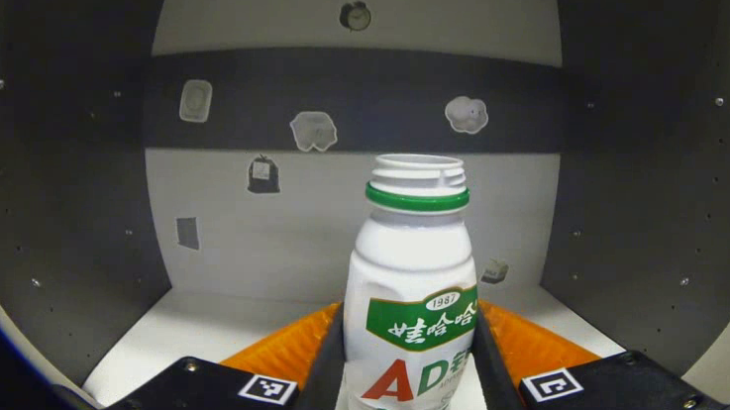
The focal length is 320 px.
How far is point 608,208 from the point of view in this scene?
0.26 meters

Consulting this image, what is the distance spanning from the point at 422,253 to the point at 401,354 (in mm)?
49

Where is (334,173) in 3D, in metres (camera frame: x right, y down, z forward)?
(-0.033, -0.037, 0.332)

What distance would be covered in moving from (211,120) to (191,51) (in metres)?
0.10

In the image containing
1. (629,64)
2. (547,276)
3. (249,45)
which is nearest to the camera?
(629,64)

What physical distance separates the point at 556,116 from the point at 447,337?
339 millimetres

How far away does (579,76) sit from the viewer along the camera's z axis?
0.879 feet

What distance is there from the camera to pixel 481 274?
0.38m

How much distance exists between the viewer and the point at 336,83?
30.1cm

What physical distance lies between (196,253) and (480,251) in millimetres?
354

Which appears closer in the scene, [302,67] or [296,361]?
[296,361]

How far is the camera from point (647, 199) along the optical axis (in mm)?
200

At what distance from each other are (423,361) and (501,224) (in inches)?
11.52

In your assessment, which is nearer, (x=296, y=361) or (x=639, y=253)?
(x=296, y=361)

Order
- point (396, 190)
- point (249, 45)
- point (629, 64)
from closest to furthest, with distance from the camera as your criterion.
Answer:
point (396, 190), point (629, 64), point (249, 45)

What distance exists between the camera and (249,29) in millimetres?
277

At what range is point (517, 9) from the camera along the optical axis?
0.27 metres

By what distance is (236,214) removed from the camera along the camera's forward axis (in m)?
0.34

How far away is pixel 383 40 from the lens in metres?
0.29

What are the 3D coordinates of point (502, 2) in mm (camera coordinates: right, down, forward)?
(156, -263, 270)

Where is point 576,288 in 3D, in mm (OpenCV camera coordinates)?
(245, 128, 309)

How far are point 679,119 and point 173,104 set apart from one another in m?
0.50

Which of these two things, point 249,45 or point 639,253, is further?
point 249,45
